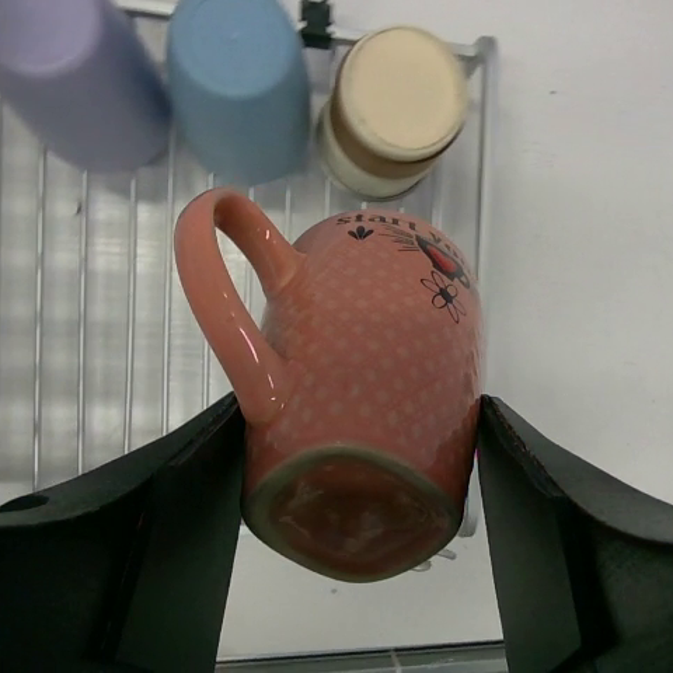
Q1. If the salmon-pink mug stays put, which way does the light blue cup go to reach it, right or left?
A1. right

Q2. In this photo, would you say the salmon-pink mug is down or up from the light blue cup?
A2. down

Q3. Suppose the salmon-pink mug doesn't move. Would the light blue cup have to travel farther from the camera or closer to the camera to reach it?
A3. closer

